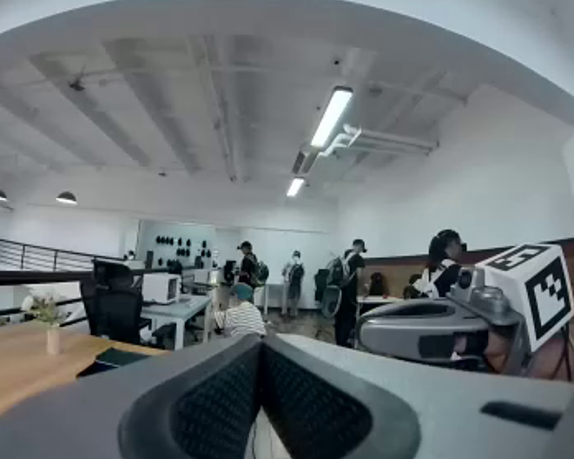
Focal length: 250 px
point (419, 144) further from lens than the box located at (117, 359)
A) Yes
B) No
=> A
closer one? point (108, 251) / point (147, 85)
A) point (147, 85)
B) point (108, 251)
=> A
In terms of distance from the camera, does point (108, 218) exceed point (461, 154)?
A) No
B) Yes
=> B
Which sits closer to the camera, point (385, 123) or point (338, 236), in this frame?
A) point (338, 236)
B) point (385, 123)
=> B
